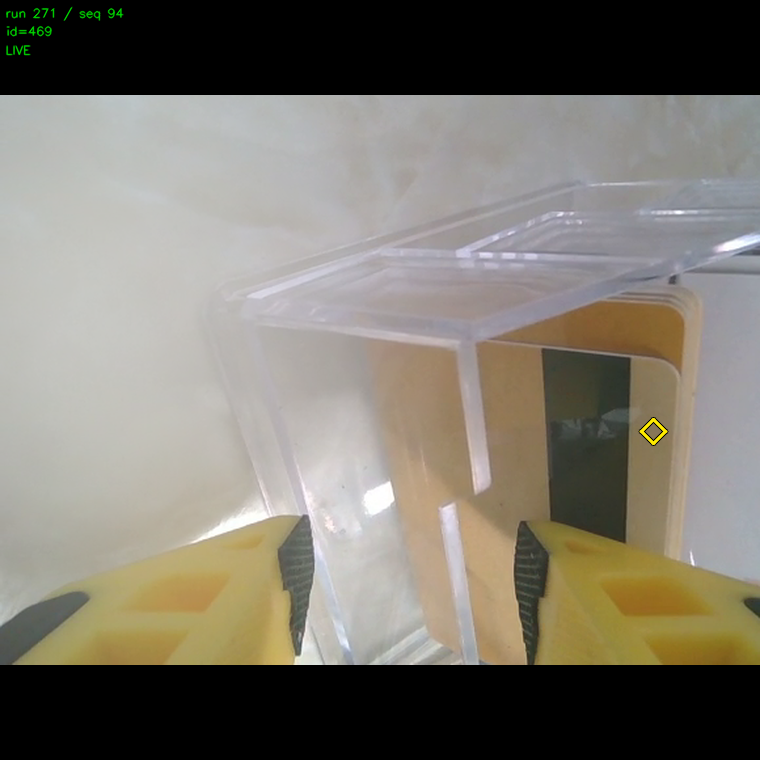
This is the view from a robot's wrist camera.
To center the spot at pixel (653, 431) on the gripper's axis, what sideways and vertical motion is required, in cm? 3.6 cm right, 2.7 cm up
